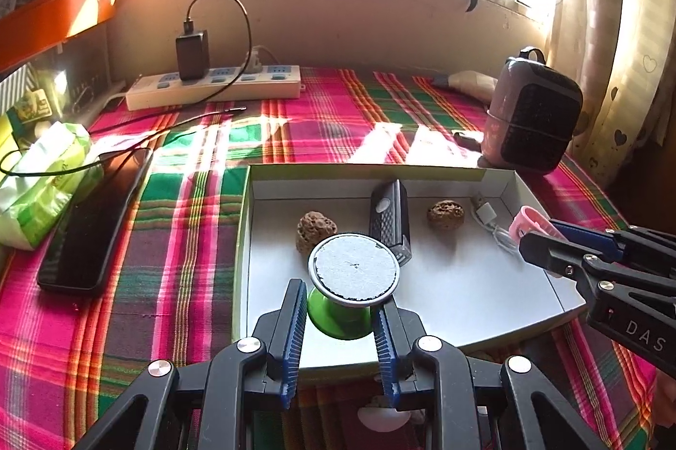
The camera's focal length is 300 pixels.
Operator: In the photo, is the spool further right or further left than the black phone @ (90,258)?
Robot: right
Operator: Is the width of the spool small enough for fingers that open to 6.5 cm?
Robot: yes
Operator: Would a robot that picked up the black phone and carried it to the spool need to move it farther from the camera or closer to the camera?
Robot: closer
